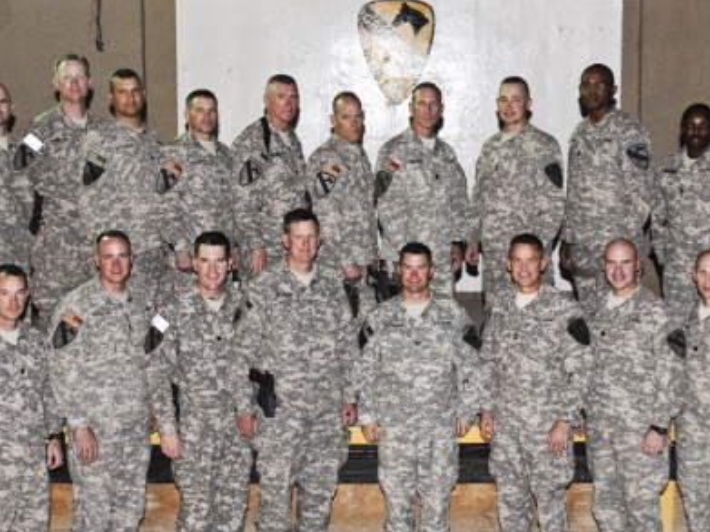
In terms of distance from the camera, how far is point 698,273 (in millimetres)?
5101

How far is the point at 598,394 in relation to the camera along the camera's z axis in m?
5.19

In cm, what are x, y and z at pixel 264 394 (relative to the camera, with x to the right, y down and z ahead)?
(-41, 59, 523)

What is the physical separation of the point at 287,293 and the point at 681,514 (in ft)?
8.04

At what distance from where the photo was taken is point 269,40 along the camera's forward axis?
8116mm

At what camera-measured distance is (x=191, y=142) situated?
20.8 ft

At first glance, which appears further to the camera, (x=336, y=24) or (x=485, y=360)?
(x=336, y=24)

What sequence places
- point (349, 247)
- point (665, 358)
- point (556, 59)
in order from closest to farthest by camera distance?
point (665, 358)
point (349, 247)
point (556, 59)

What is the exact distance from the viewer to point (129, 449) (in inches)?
207

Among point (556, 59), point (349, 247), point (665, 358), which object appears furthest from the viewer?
point (556, 59)

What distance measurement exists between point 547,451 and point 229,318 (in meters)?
1.60

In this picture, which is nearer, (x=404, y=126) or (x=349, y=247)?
(x=349, y=247)

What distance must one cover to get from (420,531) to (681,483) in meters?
1.24

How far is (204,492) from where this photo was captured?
535 centimetres

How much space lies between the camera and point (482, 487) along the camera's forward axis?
233 inches

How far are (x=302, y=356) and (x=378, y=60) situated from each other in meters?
3.51

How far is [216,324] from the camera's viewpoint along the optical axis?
17.5 feet

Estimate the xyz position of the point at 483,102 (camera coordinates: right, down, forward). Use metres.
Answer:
(0.93, -1.18, 8.10)

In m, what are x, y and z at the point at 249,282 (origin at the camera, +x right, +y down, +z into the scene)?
(-0.49, 0.08, 5.36)

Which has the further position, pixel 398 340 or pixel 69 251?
pixel 69 251

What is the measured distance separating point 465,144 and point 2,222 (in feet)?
11.0

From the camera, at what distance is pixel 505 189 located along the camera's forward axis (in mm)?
6593

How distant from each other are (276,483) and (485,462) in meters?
1.23
